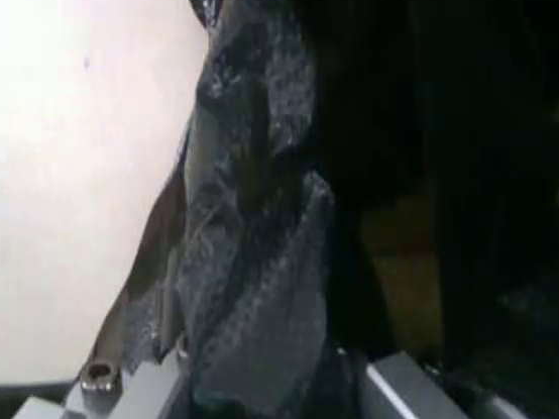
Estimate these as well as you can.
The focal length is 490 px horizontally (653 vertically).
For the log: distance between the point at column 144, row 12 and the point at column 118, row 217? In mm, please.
153 millimetres.

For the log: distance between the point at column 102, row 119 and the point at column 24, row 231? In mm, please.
125 millimetres.

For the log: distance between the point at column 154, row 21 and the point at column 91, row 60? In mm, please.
55 millimetres.

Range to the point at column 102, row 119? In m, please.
0.384 metres.

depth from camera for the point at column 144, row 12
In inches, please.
13.7 inches.

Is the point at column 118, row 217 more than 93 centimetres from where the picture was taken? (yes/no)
No.

